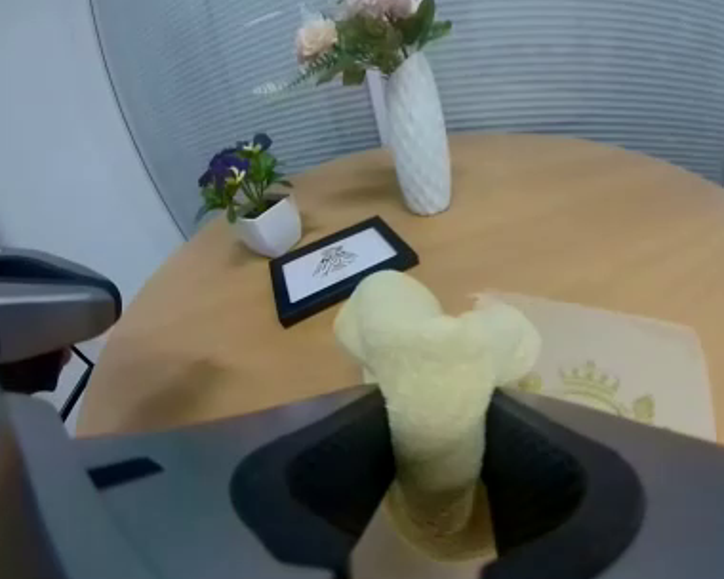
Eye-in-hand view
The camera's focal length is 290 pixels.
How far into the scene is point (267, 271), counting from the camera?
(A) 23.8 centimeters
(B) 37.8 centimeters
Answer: B
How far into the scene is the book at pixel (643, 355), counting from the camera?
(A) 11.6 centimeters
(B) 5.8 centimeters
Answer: A
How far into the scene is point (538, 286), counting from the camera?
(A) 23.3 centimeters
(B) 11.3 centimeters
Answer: A
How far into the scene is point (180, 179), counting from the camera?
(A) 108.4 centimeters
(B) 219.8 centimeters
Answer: A
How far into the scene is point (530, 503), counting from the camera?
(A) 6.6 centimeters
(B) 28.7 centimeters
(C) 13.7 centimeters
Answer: A
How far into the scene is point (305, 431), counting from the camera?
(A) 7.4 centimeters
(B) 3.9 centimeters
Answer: A
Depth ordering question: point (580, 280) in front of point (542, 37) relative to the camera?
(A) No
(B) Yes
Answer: B
